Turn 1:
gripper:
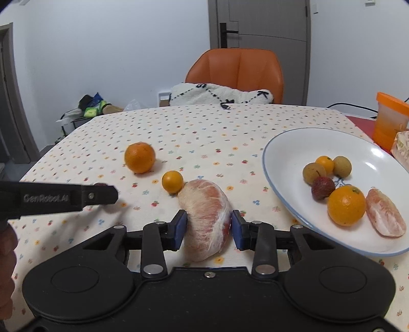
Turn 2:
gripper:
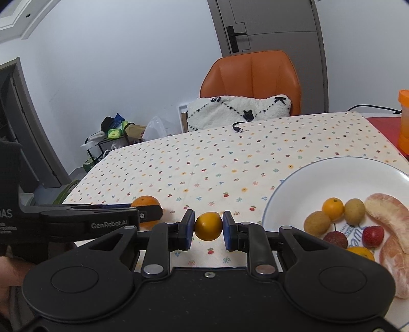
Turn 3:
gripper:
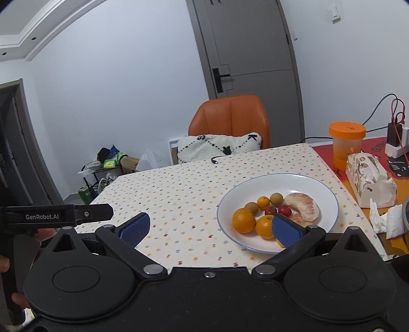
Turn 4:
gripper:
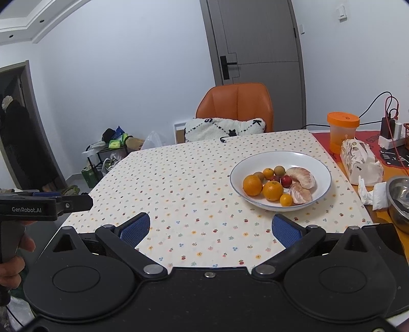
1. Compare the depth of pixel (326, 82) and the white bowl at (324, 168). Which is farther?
pixel (326, 82)
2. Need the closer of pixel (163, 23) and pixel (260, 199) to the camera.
pixel (260, 199)
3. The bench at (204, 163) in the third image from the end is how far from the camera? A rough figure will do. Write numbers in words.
thirty-four centimetres
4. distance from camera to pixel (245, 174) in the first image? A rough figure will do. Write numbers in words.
twenty-two centimetres
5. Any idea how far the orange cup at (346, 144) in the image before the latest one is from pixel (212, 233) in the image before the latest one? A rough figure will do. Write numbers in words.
thirty-six centimetres
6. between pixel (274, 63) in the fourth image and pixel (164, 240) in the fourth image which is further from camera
pixel (274, 63) in the fourth image
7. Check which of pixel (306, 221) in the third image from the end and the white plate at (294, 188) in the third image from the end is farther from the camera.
the white plate at (294, 188) in the third image from the end
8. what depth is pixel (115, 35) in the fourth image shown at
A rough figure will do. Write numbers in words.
one hundred forty-seven centimetres
